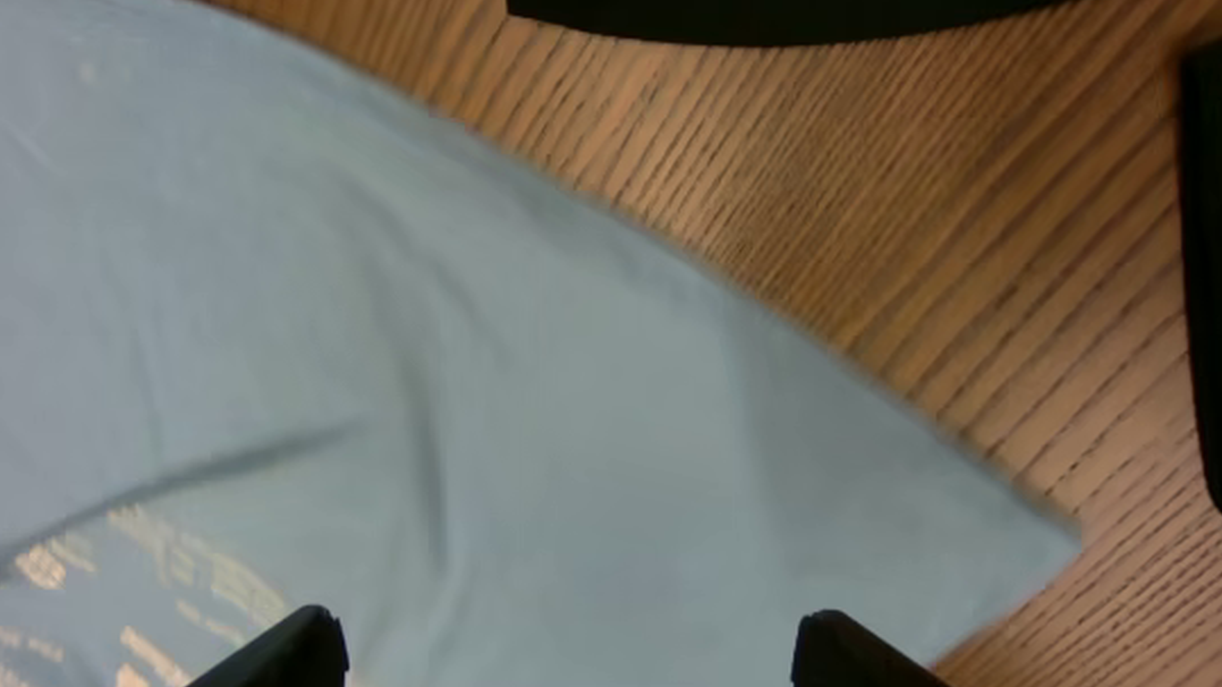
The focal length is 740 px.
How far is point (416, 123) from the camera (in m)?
0.254
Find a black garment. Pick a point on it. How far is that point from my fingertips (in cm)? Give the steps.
Where the fingertips would meet: pixel (565, 647), depth: about 9.5 cm
Black garment: pixel (767, 19), depth: about 21.0 cm
Ahead = object depth - fingertip depth = 21.0 - 9.5 = 11.5 cm
Right of the fingertips: about 5.8 cm
Down from the fingertips: about -13.8 cm
Straight-line distance = sqrt(ahead^2 + right^2 + down^2) = sqrt(11.5^2 + 5.8^2 + (-13.8)^2) = 18.9 cm
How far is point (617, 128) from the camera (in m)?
0.234
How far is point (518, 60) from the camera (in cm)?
23.7
